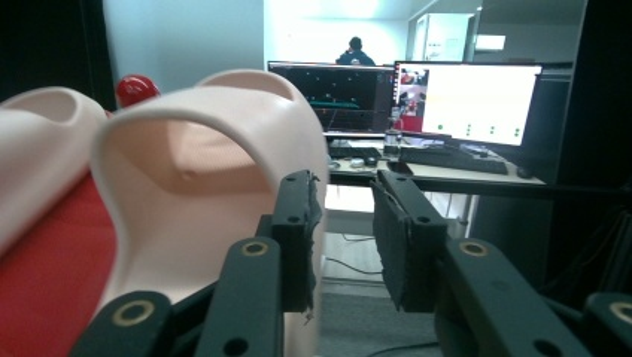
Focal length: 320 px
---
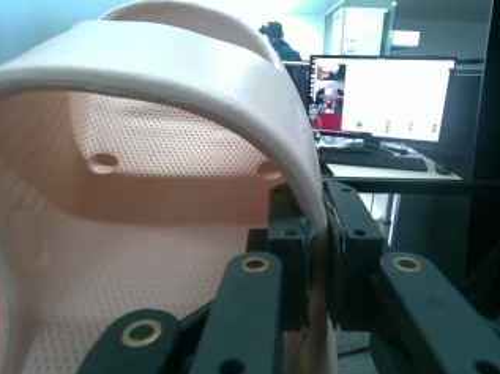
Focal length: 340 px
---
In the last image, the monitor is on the right.
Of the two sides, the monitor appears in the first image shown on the right.
